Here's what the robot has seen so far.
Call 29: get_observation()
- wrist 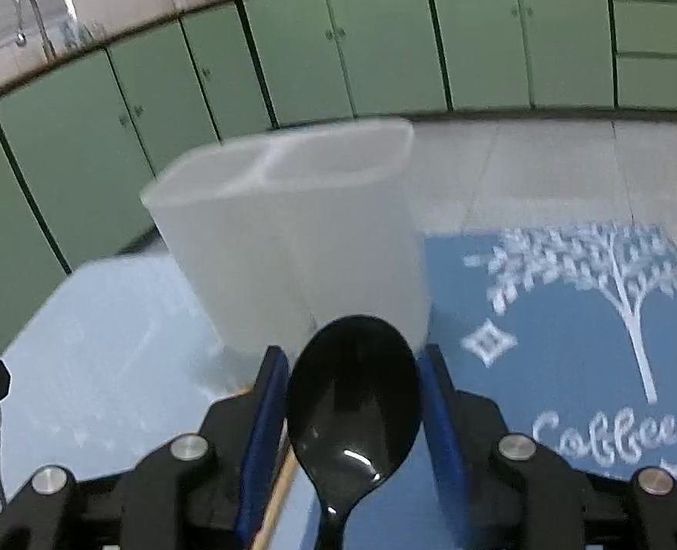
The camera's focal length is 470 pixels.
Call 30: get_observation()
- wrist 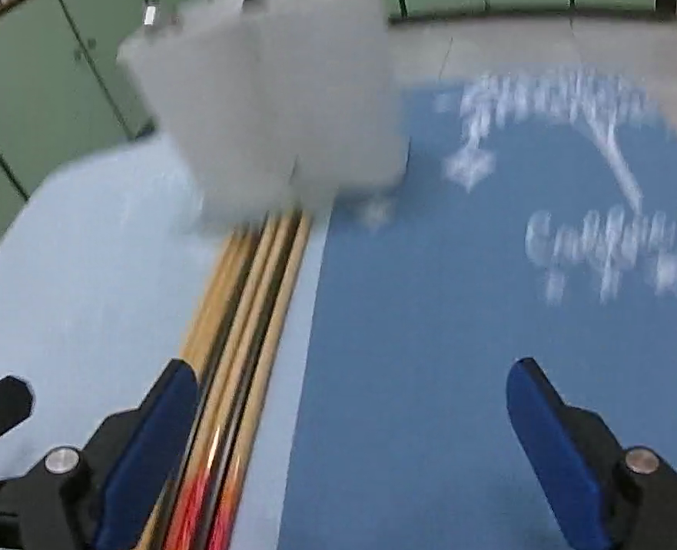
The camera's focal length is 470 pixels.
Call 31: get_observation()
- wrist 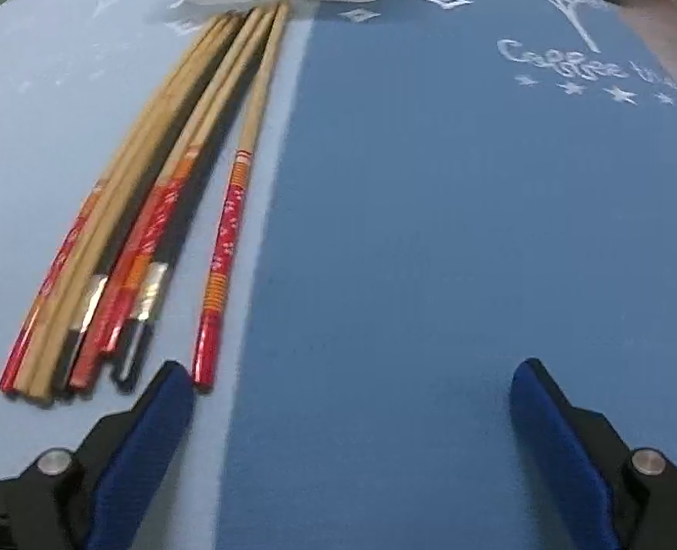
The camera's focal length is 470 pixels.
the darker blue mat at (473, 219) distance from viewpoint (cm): 15.5
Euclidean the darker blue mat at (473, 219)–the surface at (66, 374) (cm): 13.9
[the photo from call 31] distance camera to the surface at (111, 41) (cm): 24.4
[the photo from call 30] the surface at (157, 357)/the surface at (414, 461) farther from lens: surface at (157, 357)
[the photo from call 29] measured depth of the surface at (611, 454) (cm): 18.7
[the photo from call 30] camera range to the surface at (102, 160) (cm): 42.0
